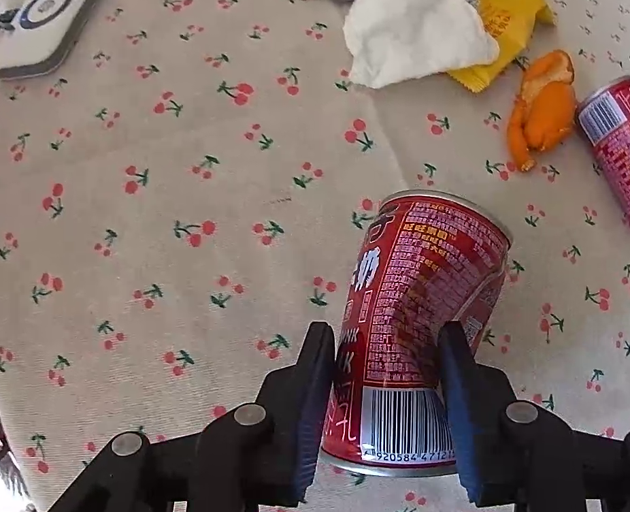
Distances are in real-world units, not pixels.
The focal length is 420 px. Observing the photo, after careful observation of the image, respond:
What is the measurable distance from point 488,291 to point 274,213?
99 mm

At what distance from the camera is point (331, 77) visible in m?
0.20

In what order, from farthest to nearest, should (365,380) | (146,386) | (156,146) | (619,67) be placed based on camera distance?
(619,67) → (156,146) → (146,386) → (365,380)

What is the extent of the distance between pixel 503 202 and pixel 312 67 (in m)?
0.12

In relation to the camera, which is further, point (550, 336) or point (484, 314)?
point (550, 336)

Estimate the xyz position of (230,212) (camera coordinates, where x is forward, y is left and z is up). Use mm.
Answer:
(181, 38, 18)

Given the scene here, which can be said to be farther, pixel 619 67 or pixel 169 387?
pixel 619 67

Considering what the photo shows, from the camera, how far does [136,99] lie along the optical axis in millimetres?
193

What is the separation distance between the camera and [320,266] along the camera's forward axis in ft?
0.58

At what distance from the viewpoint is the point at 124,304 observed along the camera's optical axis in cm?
16.6

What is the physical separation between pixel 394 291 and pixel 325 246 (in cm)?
7.3

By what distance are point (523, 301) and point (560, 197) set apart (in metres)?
0.07

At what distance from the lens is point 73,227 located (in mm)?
173

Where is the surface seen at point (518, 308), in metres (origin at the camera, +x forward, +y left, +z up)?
(0.176, -0.093, -0.026)

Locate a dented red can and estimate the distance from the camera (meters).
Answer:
(420, 314), 0.107 meters

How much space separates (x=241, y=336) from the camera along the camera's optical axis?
166mm

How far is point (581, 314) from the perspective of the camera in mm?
177

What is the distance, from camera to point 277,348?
165mm
